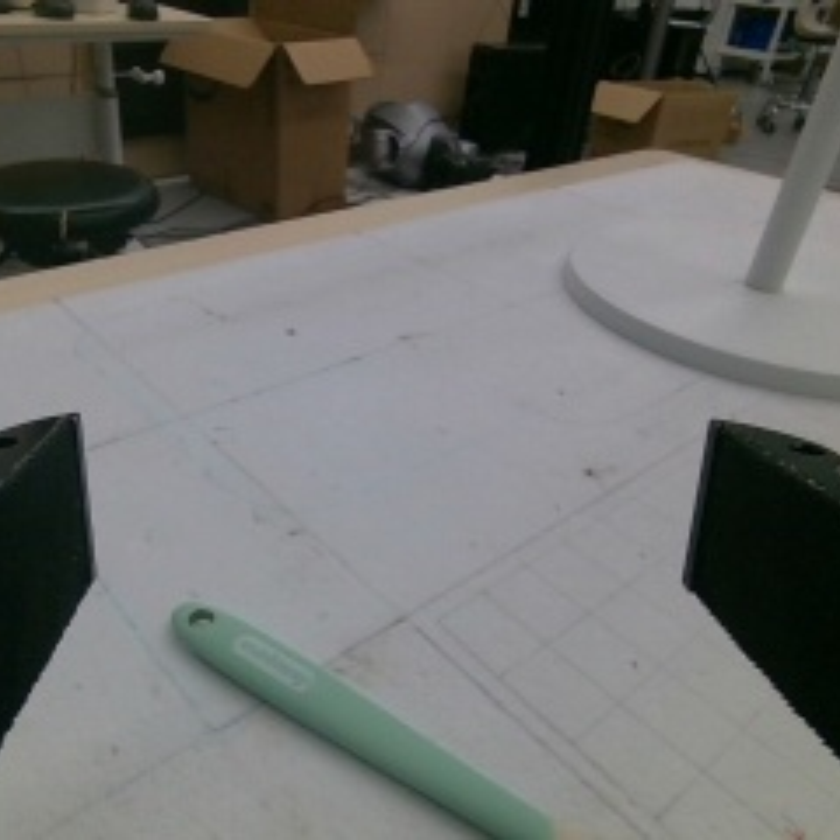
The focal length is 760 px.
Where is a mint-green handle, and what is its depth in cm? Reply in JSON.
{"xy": [281, 677], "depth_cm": 19.4}
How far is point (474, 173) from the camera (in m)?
2.430
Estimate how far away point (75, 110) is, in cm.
181.6
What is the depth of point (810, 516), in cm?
8.0
